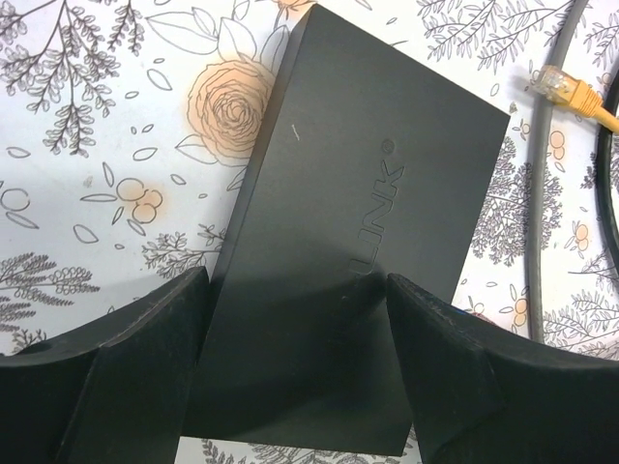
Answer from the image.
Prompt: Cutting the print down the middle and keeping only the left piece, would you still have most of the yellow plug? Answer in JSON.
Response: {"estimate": "no"}

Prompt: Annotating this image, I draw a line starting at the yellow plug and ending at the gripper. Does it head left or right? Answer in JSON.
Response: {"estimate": "left"}

